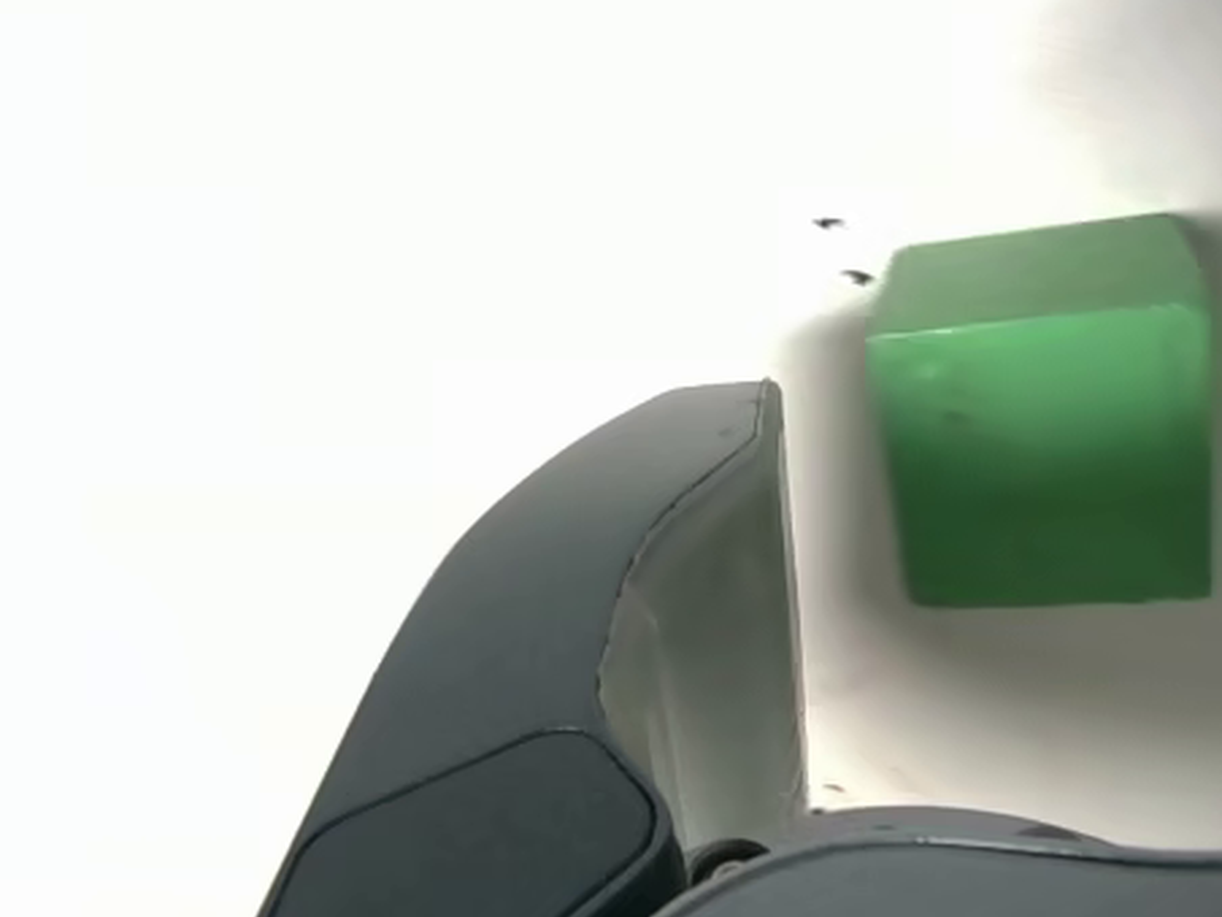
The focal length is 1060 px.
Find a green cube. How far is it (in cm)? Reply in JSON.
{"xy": [1039, 361], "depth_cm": 11.9}
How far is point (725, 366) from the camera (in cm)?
17.4
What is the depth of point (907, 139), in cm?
15.1
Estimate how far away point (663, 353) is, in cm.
17.5
